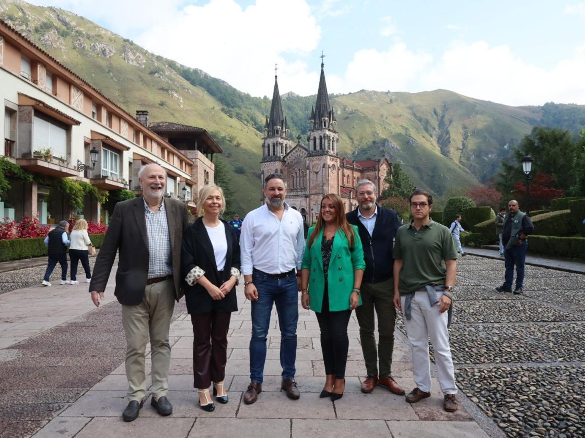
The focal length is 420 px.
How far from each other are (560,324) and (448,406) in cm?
411

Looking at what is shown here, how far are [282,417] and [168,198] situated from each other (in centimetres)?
206

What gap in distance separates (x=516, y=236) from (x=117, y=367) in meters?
8.28

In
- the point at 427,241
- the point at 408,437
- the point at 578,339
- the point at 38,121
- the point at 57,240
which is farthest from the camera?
the point at 38,121

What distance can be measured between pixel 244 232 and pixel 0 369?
310 centimetres

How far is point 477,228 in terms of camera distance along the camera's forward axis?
25.8 metres

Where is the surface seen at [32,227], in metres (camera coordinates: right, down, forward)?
(-11.45, 0.36, 18.54)

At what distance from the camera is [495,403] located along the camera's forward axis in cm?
359

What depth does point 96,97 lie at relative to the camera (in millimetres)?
27789

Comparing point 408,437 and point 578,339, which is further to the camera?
point 578,339

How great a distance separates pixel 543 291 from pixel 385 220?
24.8 feet

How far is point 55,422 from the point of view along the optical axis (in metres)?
3.21

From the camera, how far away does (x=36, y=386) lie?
3994mm

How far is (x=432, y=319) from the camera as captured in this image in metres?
3.70

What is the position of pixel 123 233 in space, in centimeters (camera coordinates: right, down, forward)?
(-142, 12, 353)

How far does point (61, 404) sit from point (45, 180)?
2120 centimetres

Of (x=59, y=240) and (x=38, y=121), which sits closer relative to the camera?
(x=59, y=240)

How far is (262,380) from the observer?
12.9 ft

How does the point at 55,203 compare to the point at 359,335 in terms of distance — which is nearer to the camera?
the point at 359,335

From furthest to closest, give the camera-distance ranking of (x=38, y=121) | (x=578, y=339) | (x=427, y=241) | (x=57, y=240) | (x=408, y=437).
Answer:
1. (x=38, y=121)
2. (x=57, y=240)
3. (x=578, y=339)
4. (x=427, y=241)
5. (x=408, y=437)

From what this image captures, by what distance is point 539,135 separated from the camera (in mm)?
46067

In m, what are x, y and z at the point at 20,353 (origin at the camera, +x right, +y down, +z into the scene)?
(-3.30, 1.63, 5.12)

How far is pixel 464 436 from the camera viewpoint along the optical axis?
3013 millimetres
